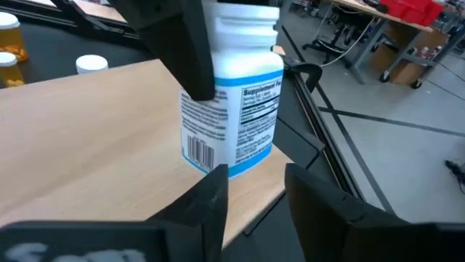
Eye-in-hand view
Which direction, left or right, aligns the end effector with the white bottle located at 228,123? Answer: To bring the tool in line with the white bottle located at 228,123, nudge it left.
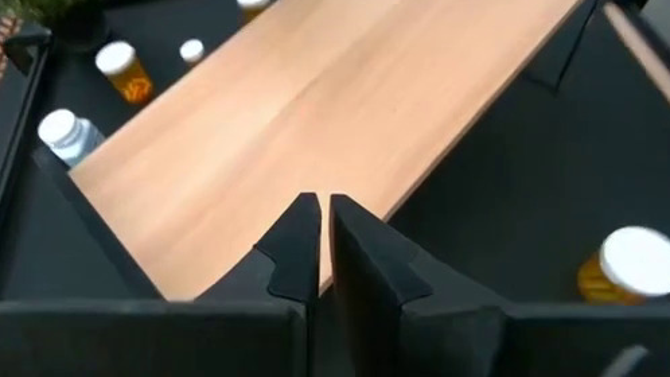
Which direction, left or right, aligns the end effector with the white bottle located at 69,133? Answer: To bring the tool in line with the white bottle located at 69,133, nudge it left.
